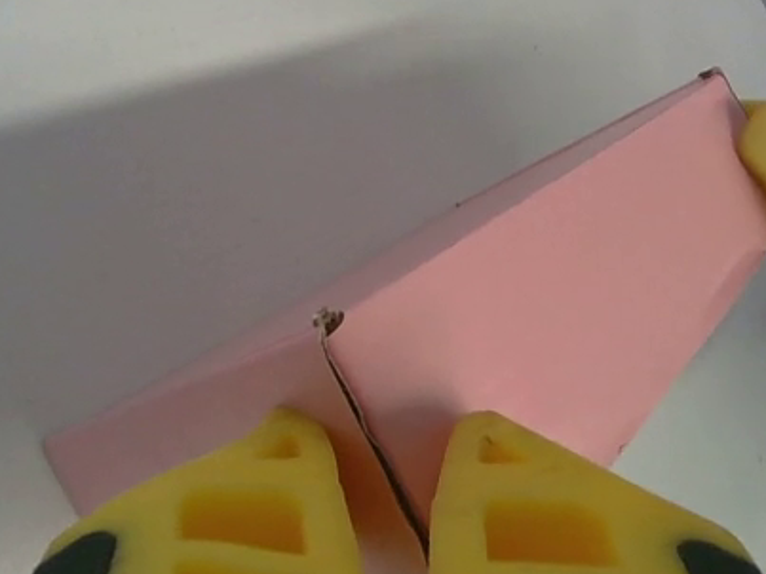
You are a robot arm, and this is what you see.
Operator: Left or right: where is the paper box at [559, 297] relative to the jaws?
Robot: right
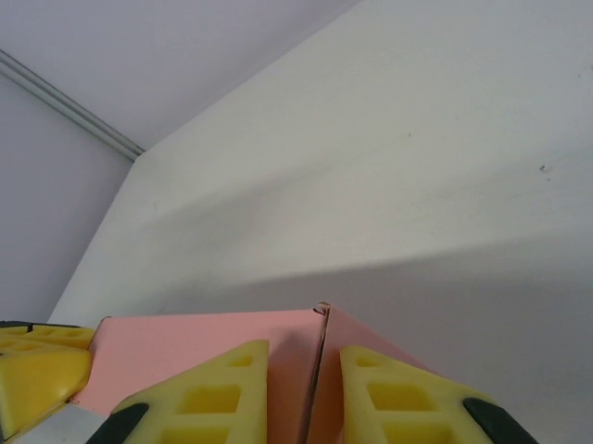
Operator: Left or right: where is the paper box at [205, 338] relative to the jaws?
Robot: left
